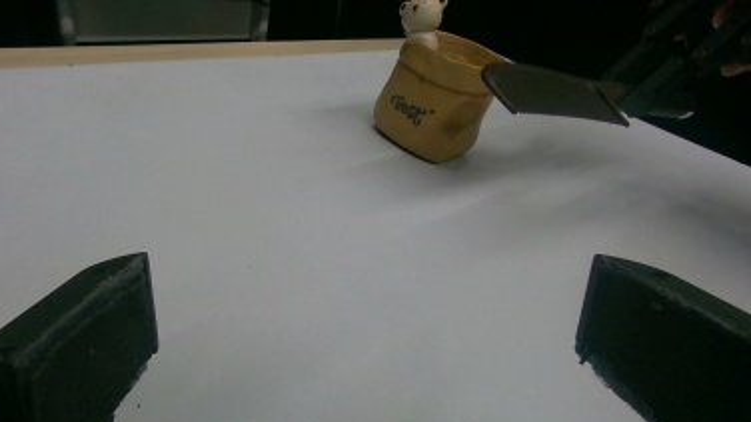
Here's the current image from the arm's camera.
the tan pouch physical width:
7 cm
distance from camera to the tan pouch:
31 cm
